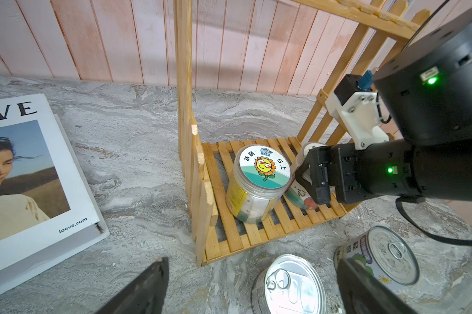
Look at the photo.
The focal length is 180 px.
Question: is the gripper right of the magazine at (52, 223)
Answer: yes

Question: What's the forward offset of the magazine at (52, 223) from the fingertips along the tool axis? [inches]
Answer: approx. 3.5 inches

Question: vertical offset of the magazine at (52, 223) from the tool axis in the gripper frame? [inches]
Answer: down 2.3 inches

